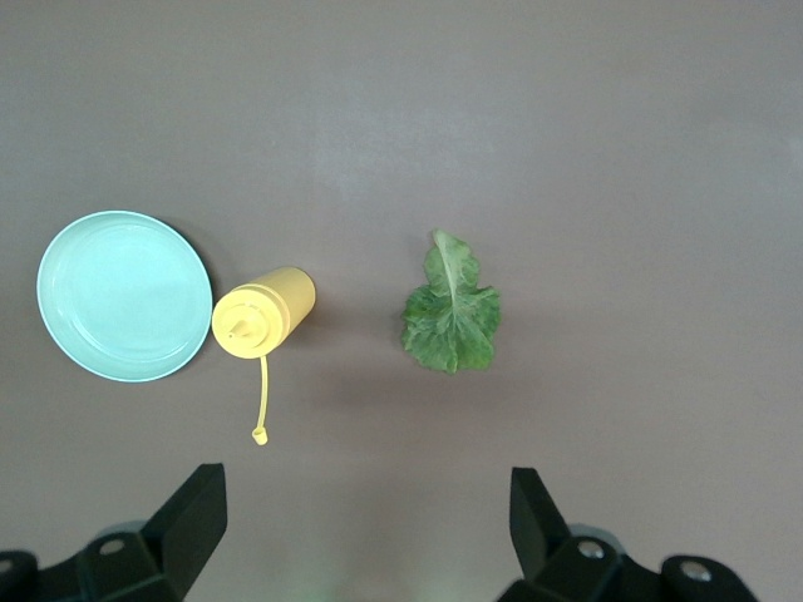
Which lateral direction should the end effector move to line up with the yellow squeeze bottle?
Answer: left
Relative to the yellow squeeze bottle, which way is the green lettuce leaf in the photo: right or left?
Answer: right
